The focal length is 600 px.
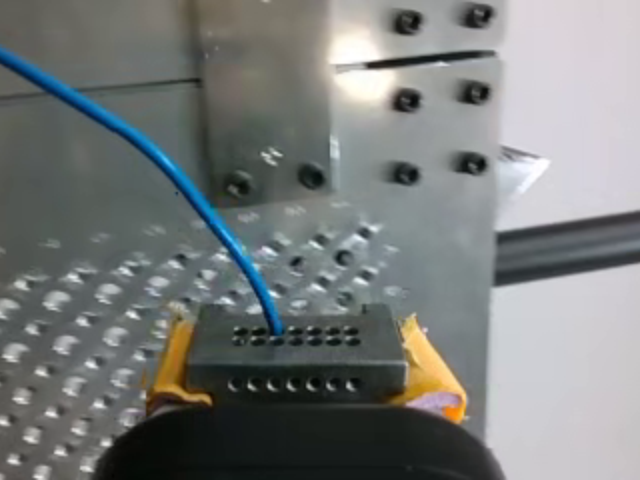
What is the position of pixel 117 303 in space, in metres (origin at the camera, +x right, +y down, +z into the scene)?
(-0.084, 0.026, 0.245)

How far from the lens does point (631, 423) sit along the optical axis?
376mm

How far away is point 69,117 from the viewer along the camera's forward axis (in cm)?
22.0

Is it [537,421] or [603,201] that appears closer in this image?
[603,201]

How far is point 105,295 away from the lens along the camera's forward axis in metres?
0.242

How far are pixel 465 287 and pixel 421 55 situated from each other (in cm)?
10.6

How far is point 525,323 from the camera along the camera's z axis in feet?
1.100

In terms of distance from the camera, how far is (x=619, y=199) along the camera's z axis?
1.096 ft

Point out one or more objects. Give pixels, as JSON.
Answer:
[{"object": "cable", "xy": [161, 163]}]

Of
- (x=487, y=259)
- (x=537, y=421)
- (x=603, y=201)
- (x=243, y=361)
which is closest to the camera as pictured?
(x=243, y=361)

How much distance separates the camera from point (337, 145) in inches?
9.73

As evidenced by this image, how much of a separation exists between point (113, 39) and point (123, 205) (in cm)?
6.1

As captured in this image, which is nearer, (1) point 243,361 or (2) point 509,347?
(1) point 243,361

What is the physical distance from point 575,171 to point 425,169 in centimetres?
10.6

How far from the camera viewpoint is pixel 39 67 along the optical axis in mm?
213

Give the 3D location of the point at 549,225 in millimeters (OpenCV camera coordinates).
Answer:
(121, -8, 329)

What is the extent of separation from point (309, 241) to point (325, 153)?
0.127 ft

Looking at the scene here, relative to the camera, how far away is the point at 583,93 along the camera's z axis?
0.304 meters
